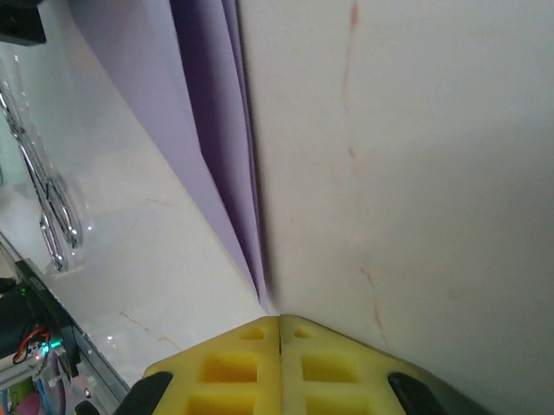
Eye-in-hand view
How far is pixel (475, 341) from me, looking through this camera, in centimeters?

5.8 centimeters

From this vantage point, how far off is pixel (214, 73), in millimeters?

87 millimeters

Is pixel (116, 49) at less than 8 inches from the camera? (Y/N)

Y

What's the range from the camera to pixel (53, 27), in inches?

6.3 inches

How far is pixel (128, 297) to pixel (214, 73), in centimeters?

13.9 centimeters

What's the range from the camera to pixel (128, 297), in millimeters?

181 millimeters

